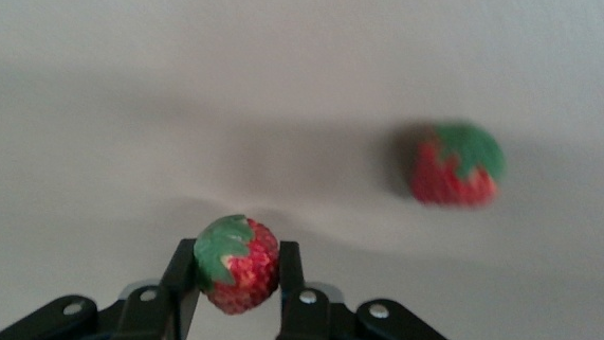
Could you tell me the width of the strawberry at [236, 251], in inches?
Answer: It measures about 1.1 in.
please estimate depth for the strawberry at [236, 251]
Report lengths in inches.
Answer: 5.4 in.
